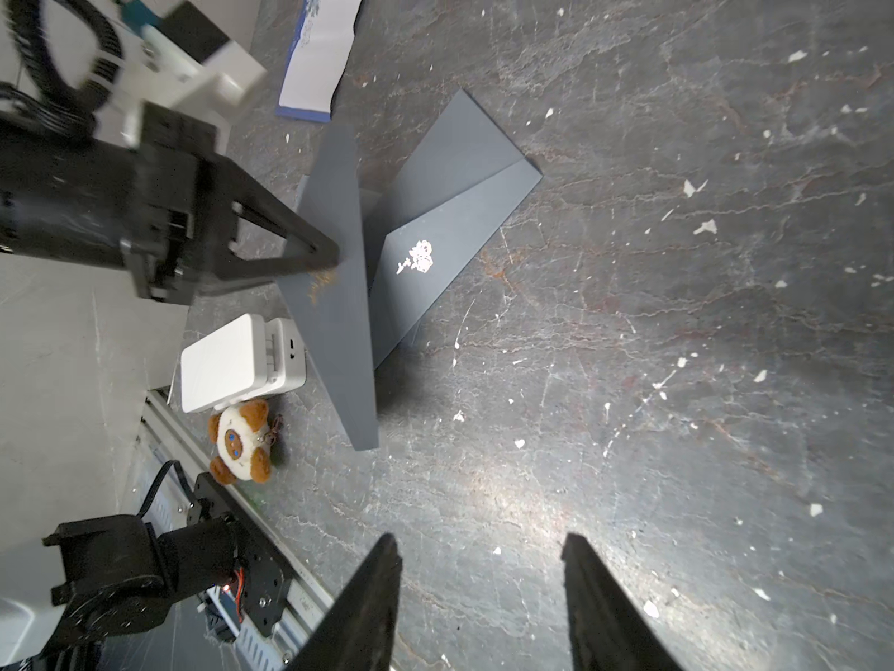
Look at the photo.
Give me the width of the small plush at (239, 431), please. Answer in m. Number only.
0.059
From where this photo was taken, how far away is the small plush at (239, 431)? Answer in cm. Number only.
37.1
